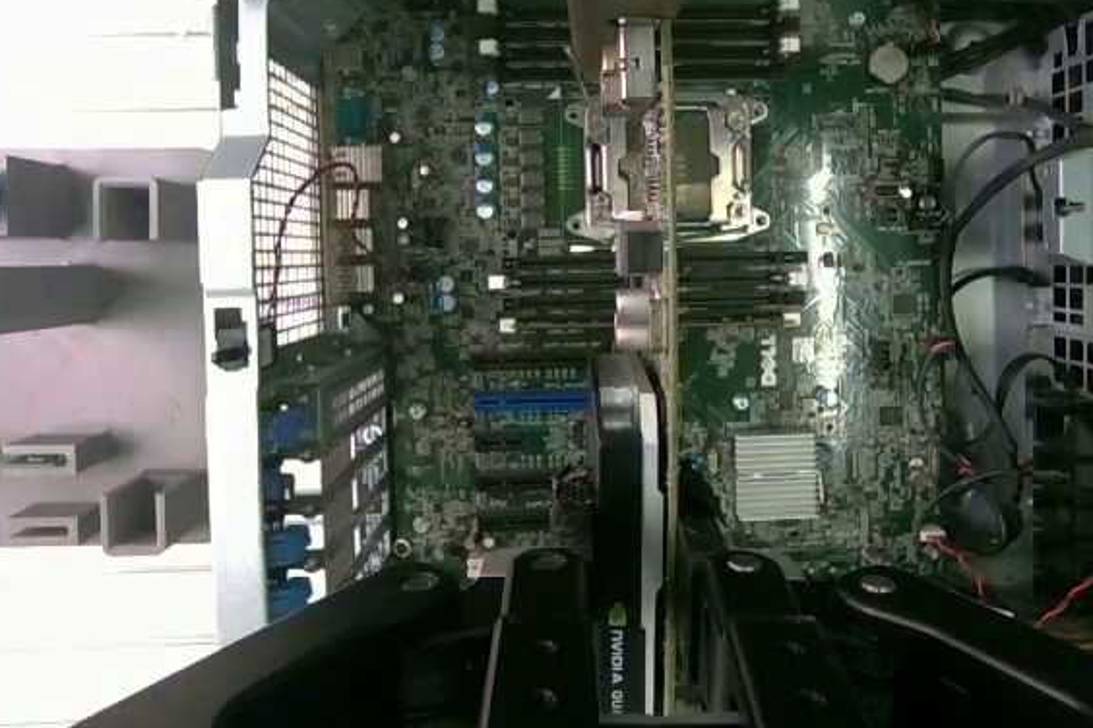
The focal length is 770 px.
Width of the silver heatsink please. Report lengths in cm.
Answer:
4.4
